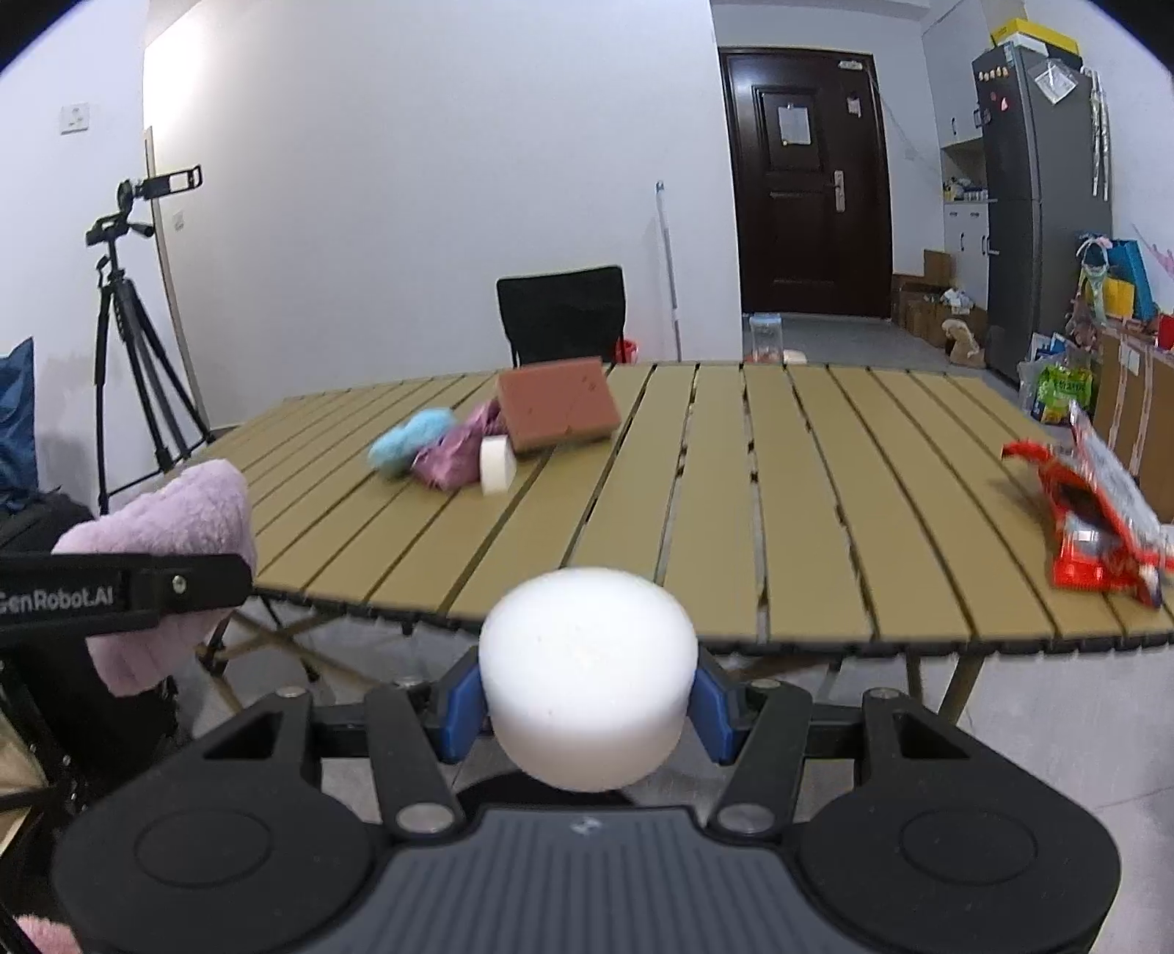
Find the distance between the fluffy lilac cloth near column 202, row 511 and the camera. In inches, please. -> 6.0 in.
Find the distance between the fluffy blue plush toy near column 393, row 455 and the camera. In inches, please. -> 18.1 in.
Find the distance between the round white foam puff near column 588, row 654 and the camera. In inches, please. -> 4.6 in.
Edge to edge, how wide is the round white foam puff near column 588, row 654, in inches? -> 1.9 in.
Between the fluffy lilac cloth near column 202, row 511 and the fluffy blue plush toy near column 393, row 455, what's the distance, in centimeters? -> 31.7 cm.
